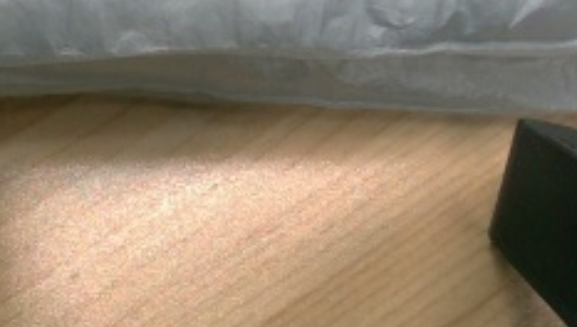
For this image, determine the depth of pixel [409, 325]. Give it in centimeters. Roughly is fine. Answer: 10
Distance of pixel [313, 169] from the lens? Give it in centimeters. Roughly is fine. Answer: 10
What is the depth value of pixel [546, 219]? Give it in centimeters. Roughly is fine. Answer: 8
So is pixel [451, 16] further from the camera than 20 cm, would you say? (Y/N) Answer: N
